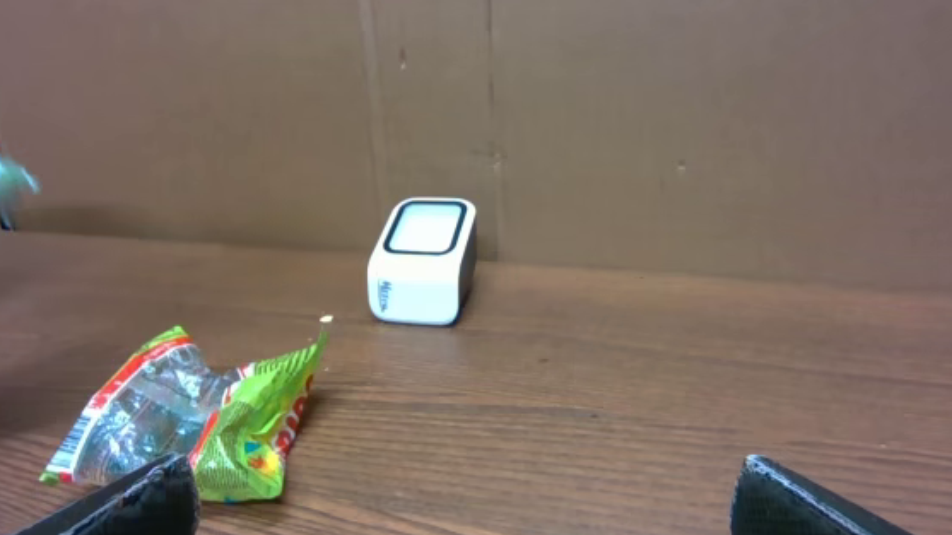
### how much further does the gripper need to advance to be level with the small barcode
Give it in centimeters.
17.9 centimetres

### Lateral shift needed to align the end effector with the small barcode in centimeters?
23.9 centimetres left

